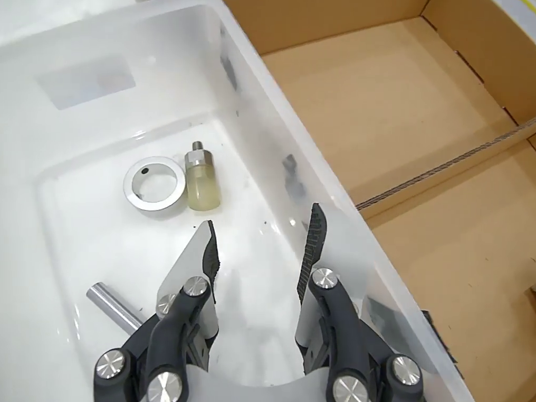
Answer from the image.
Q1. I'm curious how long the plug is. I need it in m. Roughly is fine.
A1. I'd say 0.06 m.

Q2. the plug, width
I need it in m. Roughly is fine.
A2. Probably around 0.02 m.

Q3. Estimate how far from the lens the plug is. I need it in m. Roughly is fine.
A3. Looks like 0.20 m.

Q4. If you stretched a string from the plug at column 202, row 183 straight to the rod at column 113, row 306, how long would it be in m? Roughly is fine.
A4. Around 0.11 m.

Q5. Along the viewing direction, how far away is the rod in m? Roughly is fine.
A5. The rod sits about 0.18 m away.

